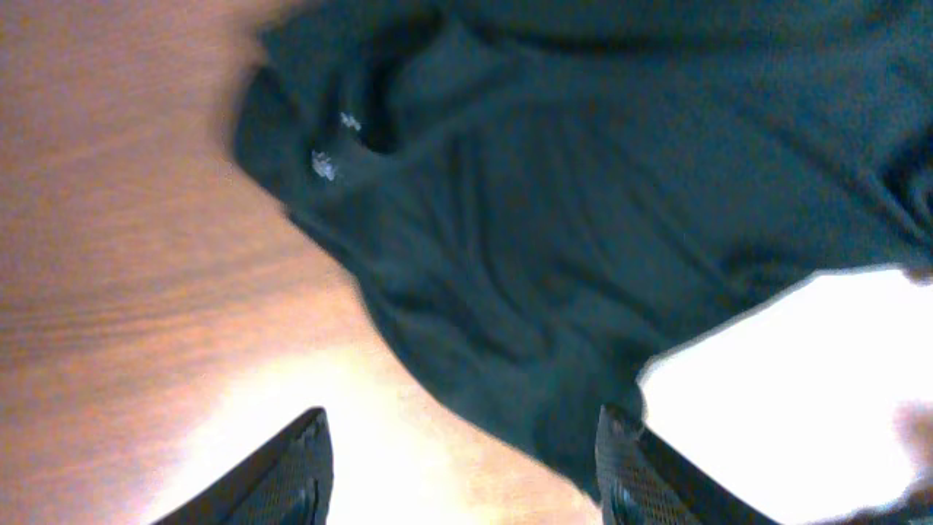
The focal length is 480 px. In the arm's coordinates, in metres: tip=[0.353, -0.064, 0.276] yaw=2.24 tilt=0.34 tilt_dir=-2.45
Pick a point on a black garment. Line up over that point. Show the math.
Black garment: at (575, 169)
Where the gripper would land: (469, 266)
Error right in the image ≈ 0.081 m
Error up in the image ≈ 0.075 m
Image right, in the arm's axes = (cos(yaw), sin(yaw)) = (cos(2.24), sin(2.24)) = (-0.620, 0.784)
Image up, in the arm's axes = (-sin(yaw), cos(yaw)) = (-0.784, -0.620)
Move = error right × image right + error up × image up = 0.081 × (-0.620, 0.784) + 0.075 × (-0.784, -0.620) = (-0.109, 0.017) m
Goal = tip + move = (0.353, -0.064) + (-0.109, 0.017) = (0.244, -0.047) m
Length of the move = √((-0.109)² + 0.017²) = 0.110 m
Lined up to begin with (within 0.02 m)? 0.110 ≥ 0.02, so no
